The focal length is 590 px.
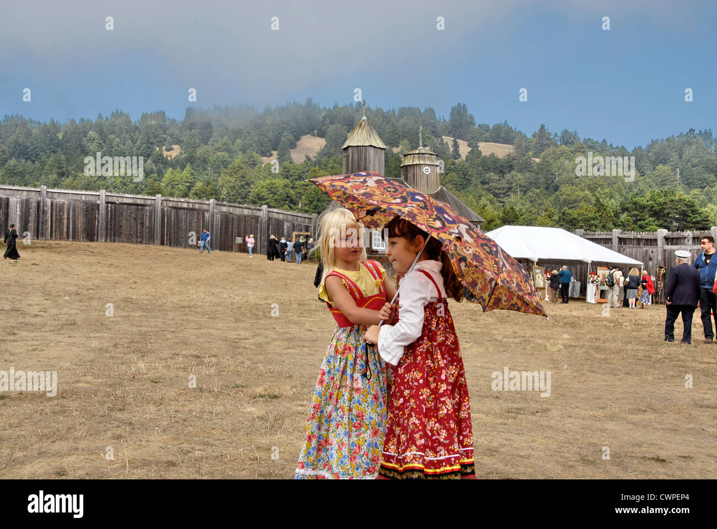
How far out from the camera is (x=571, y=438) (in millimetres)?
5648

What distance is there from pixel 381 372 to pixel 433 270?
0.69m

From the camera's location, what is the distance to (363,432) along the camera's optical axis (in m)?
3.38

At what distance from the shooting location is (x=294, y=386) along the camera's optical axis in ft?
24.3

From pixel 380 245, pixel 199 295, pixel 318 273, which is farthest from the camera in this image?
pixel 380 245

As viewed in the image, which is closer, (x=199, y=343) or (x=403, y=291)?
(x=403, y=291)

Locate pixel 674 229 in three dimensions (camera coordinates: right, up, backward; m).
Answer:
(32.64, 3.62, -61.12)

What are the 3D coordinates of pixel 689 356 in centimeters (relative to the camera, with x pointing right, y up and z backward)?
(616, -172, -1102)

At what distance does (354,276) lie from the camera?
3572 mm

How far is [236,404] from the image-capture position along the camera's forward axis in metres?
6.42

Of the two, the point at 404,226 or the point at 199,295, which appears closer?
the point at 404,226

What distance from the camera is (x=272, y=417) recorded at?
591cm

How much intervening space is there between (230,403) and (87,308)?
8834 mm

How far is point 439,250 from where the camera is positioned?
3.39m

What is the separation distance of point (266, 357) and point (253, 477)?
206 inches

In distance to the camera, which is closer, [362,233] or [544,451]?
[362,233]

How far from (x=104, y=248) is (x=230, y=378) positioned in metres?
21.9

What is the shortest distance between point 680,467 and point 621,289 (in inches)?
1058

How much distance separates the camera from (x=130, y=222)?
98.3 feet

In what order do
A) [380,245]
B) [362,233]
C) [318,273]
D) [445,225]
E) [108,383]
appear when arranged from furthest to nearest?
1. [380,245]
2. [318,273]
3. [108,383]
4. [362,233]
5. [445,225]

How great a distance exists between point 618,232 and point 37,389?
3083 centimetres

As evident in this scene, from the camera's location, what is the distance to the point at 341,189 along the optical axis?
3504mm

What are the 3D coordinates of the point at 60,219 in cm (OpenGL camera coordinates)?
(-1408, 215, -2792)
